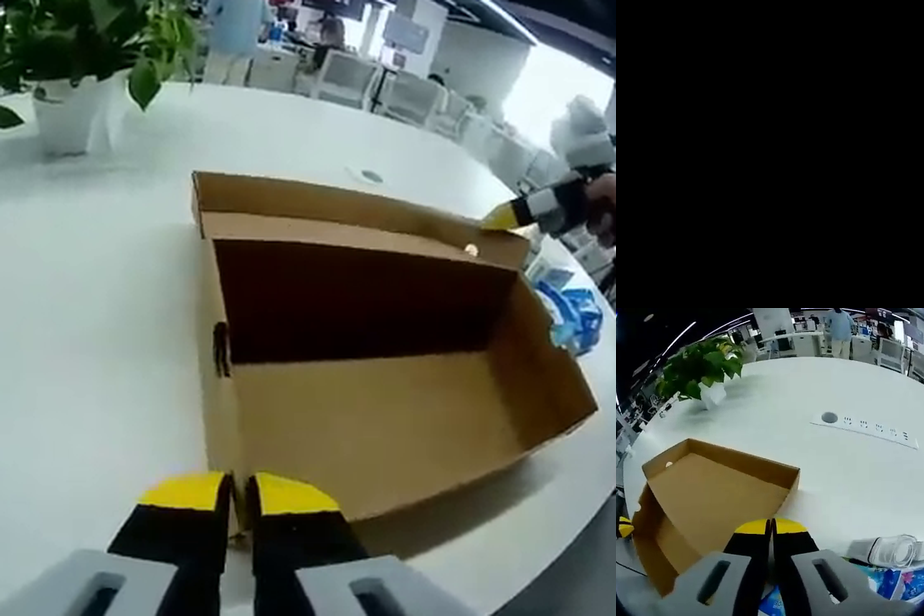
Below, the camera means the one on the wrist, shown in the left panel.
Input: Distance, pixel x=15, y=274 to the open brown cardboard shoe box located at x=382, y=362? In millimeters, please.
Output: Estimated: 328 millimeters.
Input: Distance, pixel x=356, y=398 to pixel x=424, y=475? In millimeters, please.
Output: Estimated: 75 millimeters.
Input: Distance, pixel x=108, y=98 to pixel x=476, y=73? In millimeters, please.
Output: Estimated: 5901 millimeters.
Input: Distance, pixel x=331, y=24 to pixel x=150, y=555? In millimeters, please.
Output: Estimated: 3195 millimeters.
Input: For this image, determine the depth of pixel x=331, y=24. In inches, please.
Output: Looks like 85.2 inches.
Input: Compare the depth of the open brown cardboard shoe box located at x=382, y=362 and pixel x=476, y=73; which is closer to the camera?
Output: The open brown cardboard shoe box located at x=382, y=362 is the nearer one.
